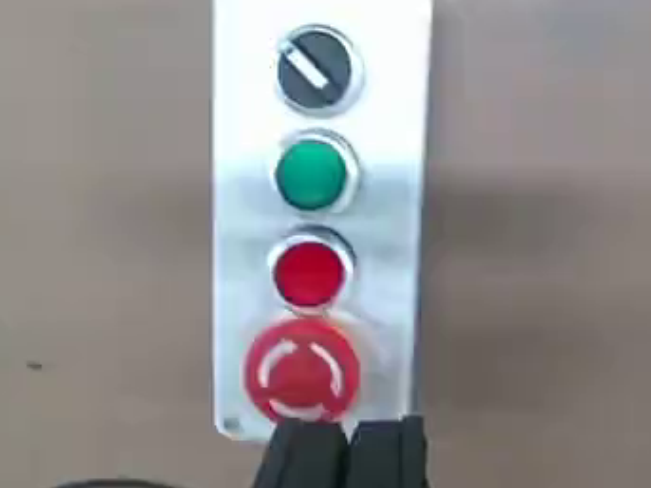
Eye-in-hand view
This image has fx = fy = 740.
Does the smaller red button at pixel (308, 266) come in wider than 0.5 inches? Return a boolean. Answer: True
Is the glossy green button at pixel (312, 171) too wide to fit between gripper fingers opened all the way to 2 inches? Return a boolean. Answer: False
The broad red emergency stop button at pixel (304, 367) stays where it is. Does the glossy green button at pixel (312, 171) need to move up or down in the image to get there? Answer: Down
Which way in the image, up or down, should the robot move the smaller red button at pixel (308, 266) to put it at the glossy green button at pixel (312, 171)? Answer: Up
